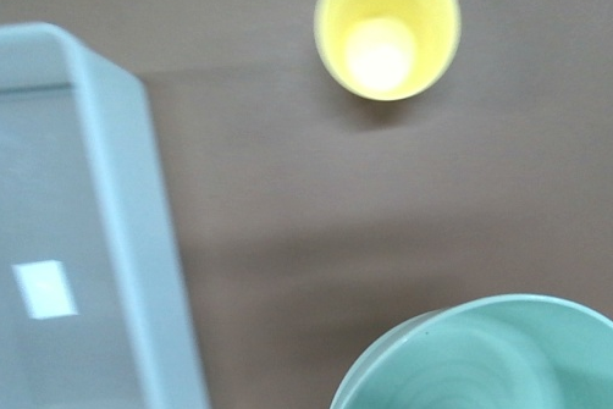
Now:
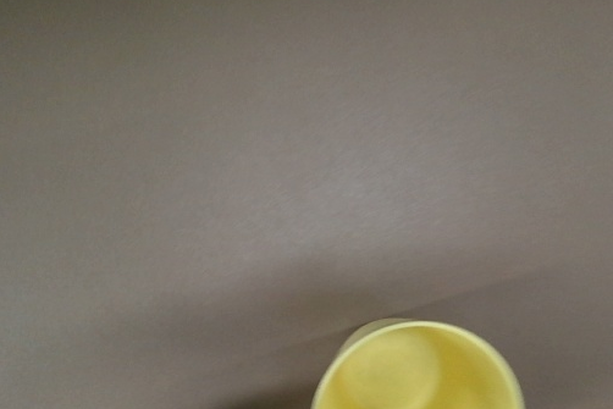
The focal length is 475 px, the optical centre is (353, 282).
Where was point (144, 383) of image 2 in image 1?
[195, 23]
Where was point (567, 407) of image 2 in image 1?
[510, 103]
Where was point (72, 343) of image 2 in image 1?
out of view
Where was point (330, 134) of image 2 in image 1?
out of view
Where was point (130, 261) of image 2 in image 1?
out of view
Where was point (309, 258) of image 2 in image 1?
out of view
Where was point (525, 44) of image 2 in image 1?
out of view
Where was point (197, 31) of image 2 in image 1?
out of view
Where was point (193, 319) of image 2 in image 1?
out of view
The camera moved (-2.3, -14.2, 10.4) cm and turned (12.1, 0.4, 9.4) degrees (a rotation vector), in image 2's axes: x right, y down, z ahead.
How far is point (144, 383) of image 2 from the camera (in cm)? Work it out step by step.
Same point in image 1: (195, 23)
Lens distortion: small
Without the rotation = (195, 23) rotated by (-12.1, -0.4, -9.4) degrees = (175, 167)
Disparity in y = 167 - 383 = -216 px
Pixels from centre = 167 - 282 = -115 px
Depth = (focal length * move down - pixels from centre * move ahead) / disparity = (475 * (-14.2) - (-115) * 10.4) / (-216) = (-6745 - (-1196)) / (-216) = -5549 / (-216) = 25.7 cm
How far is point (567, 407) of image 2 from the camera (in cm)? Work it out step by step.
Same point in image 1: (510, 103)
Lens distortion: small
Without the rotation = (510, 103) rotated by (-12.1, -0.4, -9.4) degrees = (476, 189)
Disparity in y = 189 - 407 = -218 px
Pixels from centre = 189 - 282 = -93 px
Depth = (focal length * move down - pixels from centre * move ahead) / disparity = (475 * (-14.2) - (-93) * 10.4) / (-218) = (-6745 - (-967.2)) / (-218) = -5777.8 / (-218) = 26.5 cm
